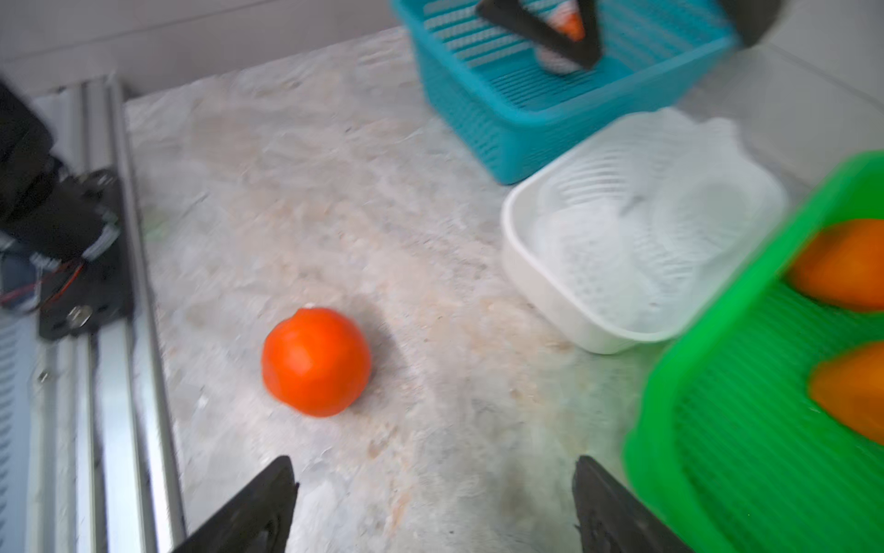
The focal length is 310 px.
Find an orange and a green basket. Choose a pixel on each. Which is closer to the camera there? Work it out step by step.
Orange: pixel (317, 358), depth: about 21.4 cm
Green basket: pixel (750, 471), depth: about 23.7 cm
Comparison: 21.4 < 23.7
Answer: orange
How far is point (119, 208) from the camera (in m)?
0.35
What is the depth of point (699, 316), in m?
0.19
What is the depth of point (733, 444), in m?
0.24
